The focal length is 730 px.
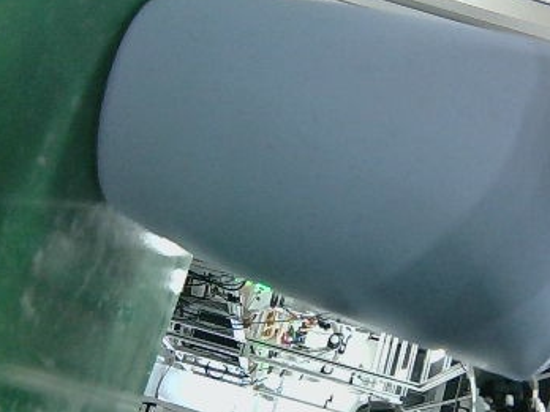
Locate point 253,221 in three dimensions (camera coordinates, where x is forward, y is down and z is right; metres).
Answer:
(0.130, 0.003, -0.004)

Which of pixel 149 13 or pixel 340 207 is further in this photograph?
pixel 149 13

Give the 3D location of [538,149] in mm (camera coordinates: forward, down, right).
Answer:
(109, -9, 40)

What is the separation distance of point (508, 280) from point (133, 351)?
0.535 feet

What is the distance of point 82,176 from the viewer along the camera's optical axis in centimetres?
14.1

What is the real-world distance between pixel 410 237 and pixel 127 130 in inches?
2.19

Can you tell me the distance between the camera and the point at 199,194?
0.133m

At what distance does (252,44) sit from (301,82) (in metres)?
0.013

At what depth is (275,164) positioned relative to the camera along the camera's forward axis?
12.4 cm

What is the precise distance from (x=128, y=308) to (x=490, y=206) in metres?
0.135

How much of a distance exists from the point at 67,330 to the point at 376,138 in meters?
0.083

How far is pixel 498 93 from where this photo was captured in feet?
0.372

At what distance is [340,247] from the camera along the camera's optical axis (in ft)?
0.404

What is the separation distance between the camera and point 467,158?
11.1 centimetres

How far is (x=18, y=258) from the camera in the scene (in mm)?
120

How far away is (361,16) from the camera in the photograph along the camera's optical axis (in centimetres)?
13.2

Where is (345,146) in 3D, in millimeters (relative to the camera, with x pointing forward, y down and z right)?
(118, -10, 11)

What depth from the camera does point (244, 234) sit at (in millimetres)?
133

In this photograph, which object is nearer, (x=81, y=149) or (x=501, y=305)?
(x=501, y=305)

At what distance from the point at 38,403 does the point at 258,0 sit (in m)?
0.093

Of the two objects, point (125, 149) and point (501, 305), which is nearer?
point (501, 305)
